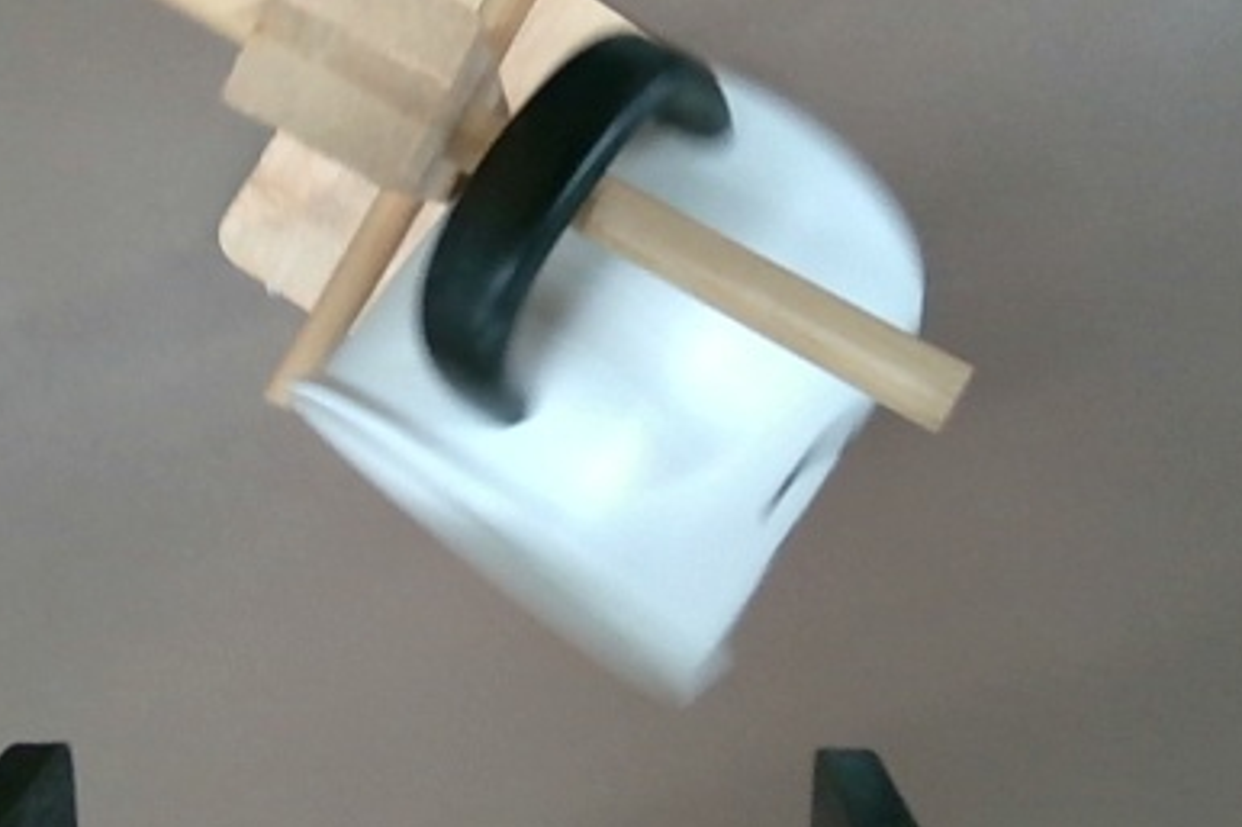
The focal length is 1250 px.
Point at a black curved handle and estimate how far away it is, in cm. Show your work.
Pixel: (555, 152)
Endpoints: (440, 371), (672, 50)
Size in the image = √((672 − 440)² + (371 − 50)²) = 396 px
Physical size ≈ 6.0 cm
Distance from the camera = focal length × physical size / size in the image = 1250 × 6.0 / 396 = 18.9 cm
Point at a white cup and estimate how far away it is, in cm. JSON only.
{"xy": [632, 510], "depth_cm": 21.6}
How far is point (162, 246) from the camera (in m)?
0.503
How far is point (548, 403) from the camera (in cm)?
20.9
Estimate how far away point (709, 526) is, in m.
0.218
